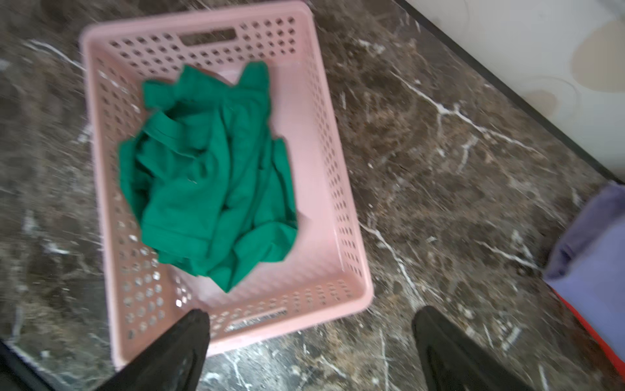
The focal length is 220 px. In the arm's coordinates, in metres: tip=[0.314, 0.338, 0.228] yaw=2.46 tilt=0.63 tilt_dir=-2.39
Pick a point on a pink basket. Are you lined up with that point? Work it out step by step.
Pink basket: at (304, 291)
Where the gripper would land if lowered vertically: (297, 259)
Offset right in the image ~ 0.010 m
Offset up in the image ~ -0.036 m
Image right, in the arm's axes = (cos(yaw), sin(yaw)) = (cos(2.46), sin(2.46)) = (-0.777, 0.630)
Image up, in the arm's axes = (-sin(yaw), cos(yaw)) = (-0.630, -0.777)
Move = offset right * image right + offset up * image up = 0.010 * (-0.777, 0.630) + (-0.036) * (-0.630, -0.777) = (0.015, 0.034) m
Target = tip + move = (0.314, 0.338) + (0.015, 0.034) = (0.329, 0.372) m
Length of the move = sqrt(0.015**2 + 0.034**2) = 0.037 m
Lined up (within 0.02 m)? 0.037 >= 0.02, so no
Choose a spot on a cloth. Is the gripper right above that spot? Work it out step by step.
Cloth: at (207, 185)
Where the gripper would land if lowered vertically: (297, 259)
Offset right in the image ~ -0.108 m
Offset up in the image ~ 0.085 m
Image right, in the arm's axes = (cos(yaw), sin(yaw)) = (cos(2.46), sin(2.46)) = (-0.777, 0.630)
Image up, in the arm's axes = (-sin(yaw), cos(yaw)) = (-0.630, -0.777)
Move = offset right * image right + offset up * image up = -0.108 * (-0.777, 0.630) + 0.085 * (-0.630, -0.777) = (0.030, -0.134) m
Target = tip + move = (0.314, 0.338) + (0.030, -0.134) = (0.344, 0.204) m
Length of the move = sqrt(0.030**2 + (-0.134)**2) = 0.137 m
Lined up (within 0.02 m)? 0.137 >= 0.02, so no
